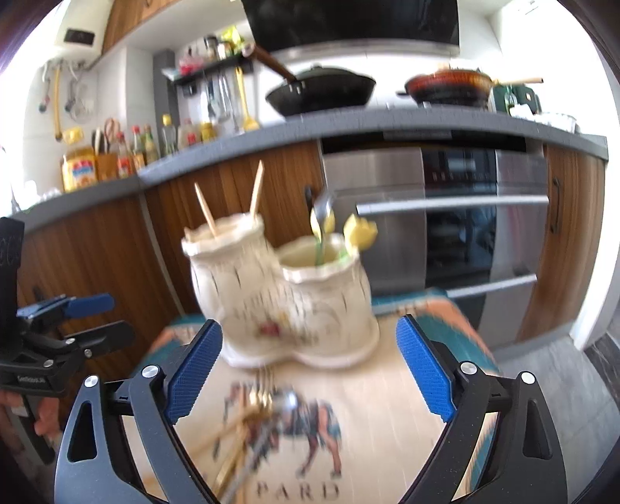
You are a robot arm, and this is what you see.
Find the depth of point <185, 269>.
about 578 mm
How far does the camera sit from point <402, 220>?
about 462 mm
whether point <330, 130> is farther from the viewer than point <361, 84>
no
